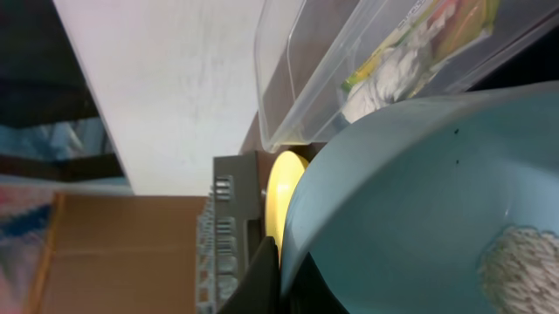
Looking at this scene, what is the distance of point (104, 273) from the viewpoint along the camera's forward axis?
1.014 meters

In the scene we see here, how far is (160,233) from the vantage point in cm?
112.2

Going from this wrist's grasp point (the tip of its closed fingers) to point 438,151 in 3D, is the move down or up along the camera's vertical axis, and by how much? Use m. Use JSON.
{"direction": "up", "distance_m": 0.037}

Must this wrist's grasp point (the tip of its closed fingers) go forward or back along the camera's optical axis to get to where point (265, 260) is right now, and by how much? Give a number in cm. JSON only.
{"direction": "back", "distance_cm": 2.0}

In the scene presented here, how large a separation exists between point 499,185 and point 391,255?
0.056 m

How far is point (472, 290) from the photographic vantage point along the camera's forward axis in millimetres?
139

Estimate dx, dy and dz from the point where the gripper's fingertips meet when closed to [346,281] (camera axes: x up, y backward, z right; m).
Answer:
(-0.023, -0.035, 0.032)

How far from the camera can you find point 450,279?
140 millimetres

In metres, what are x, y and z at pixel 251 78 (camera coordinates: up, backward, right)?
(0.157, -0.581, -0.051)

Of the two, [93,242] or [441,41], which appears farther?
[93,242]

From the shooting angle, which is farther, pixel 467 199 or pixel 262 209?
pixel 262 209

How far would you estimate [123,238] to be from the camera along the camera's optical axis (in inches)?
42.48

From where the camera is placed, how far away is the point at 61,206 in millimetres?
1066

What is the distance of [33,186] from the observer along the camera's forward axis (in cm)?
107.3

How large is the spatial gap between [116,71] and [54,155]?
69.1 centimetres

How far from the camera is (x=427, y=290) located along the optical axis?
0.459ft

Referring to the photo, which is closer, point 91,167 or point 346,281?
point 346,281

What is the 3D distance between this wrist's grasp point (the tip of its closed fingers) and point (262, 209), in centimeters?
52.3

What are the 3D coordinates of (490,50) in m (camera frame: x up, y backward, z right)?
(0.056, -0.149, 0.114)

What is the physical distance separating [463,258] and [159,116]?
670mm

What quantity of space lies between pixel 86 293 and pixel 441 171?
1.221 m

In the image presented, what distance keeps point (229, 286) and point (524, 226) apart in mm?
500

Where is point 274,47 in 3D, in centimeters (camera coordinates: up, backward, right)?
(10.5, -27.4, -0.2)

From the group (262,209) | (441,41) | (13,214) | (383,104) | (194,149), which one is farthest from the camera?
(13,214)

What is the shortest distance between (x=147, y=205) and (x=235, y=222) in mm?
720

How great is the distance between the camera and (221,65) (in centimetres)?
54.0

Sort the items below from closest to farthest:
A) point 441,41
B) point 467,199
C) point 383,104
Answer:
1. point 467,199
2. point 441,41
3. point 383,104
